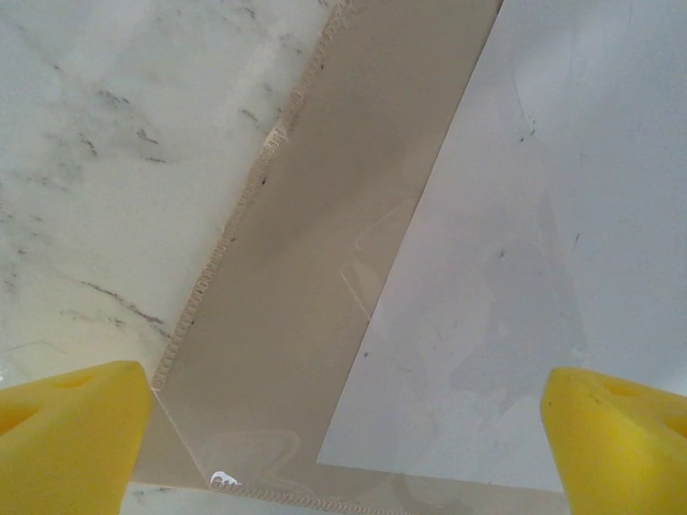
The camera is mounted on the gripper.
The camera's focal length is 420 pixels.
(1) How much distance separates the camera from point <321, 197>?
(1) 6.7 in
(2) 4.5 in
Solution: 2
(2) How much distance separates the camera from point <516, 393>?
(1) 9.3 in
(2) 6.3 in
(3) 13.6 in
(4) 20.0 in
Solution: 2
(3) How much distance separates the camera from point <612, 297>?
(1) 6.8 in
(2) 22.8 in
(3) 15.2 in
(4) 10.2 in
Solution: 1
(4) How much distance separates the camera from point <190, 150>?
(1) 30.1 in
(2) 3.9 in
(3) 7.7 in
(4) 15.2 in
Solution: 2
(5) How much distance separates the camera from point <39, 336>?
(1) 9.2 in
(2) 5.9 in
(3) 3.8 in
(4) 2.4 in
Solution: 3
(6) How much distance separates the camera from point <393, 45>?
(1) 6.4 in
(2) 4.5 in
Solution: 2
